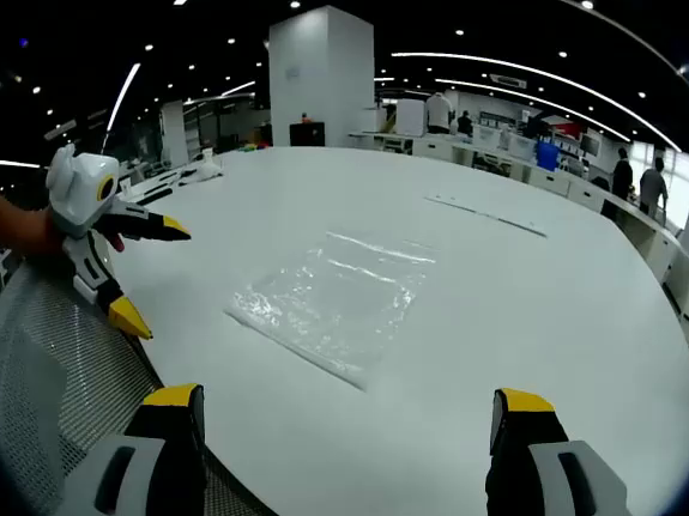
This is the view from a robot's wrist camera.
Checking: how far is the spot at [435, 354] from the spot at [197, 398], in millimetres? A rough figure will do.
186 millimeters

What's the distance from my viewpoint to the spot at [368, 123], in millimetres? A rough figure will do.
2316 millimeters

How much distance separates the camera from the spot at [489, 363], in millimetres? A rough figure will do.
185 millimeters

How far does the spot at [489, 363] sit from the spot at [515, 159], in millimetres? A rough figure will do.
2314 millimeters

The spot at [515, 159] — depth, in millimetres? A rough figure will do.
1753 millimeters

Does the camera see the spot at [197, 398] from a shorter distance than the spot at [500, 74]?
Yes

What distance is the spot at [219, 331] from the camera at, in millimetres? A rough figure will do.
221 millimeters

